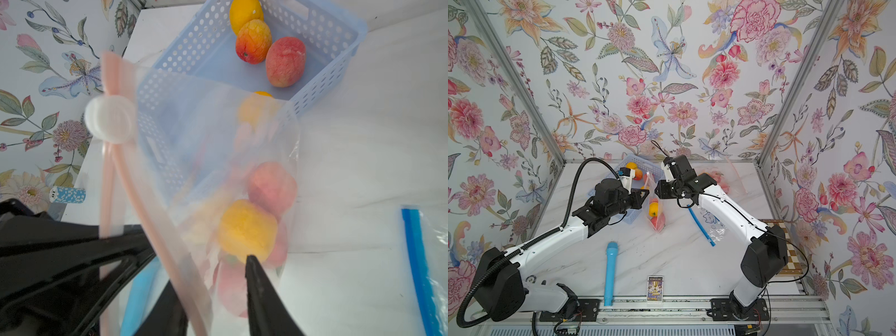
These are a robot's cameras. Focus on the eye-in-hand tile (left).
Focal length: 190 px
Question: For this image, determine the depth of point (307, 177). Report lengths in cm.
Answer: 29.4 cm

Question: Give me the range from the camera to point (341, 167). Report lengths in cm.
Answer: 27.7 cm

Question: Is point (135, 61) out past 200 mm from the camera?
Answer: yep

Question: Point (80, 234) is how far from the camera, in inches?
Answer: 3.7 in

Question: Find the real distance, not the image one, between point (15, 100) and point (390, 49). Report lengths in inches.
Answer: 30.3 in

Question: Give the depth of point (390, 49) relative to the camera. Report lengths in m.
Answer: 0.275 m

